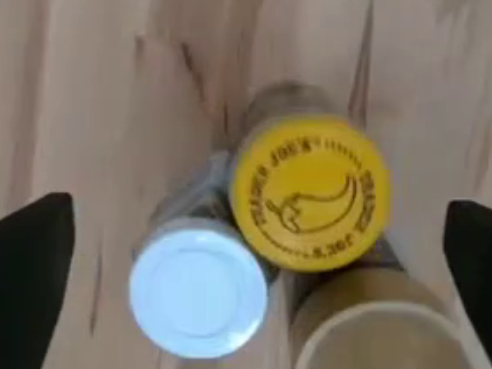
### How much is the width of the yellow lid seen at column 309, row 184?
1.9 in.

